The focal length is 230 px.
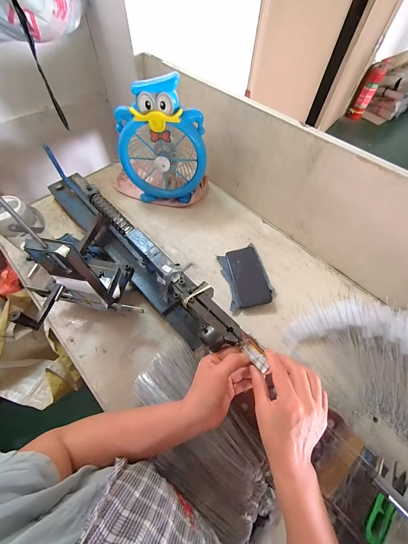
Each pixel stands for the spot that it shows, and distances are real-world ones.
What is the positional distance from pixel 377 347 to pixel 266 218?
16.34 inches

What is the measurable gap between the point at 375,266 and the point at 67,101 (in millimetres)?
1154

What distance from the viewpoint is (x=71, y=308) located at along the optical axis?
55.0 centimetres

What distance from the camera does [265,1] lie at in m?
1.10

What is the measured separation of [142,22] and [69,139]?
1.716 ft

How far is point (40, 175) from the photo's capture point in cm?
100.5

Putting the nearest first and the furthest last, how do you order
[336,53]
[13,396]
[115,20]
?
[13,396] < [115,20] < [336,53]

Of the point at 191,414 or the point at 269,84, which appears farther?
the point at 269,84

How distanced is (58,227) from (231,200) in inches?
20.66

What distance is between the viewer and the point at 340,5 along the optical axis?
1.41 meters

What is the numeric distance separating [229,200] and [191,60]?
0.76m

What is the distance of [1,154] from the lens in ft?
2.54

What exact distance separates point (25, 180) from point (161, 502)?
1142 mm

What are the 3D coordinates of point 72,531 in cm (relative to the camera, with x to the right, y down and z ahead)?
(-10.5, 20.5, 18.6)

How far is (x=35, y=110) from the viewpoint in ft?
2.73

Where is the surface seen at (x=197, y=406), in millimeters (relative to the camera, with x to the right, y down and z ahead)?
(-9, 176, 308)

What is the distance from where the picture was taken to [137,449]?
11.85 inches

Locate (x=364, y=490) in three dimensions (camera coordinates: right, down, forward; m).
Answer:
(0.248, 0.337, 0.362)

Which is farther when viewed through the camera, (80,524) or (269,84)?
(269,84)

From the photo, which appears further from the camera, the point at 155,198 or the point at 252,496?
the point at 155,198

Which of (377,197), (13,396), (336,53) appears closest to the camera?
(377,197)

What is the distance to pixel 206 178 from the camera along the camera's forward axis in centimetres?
75.0

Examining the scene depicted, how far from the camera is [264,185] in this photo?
0.64 m
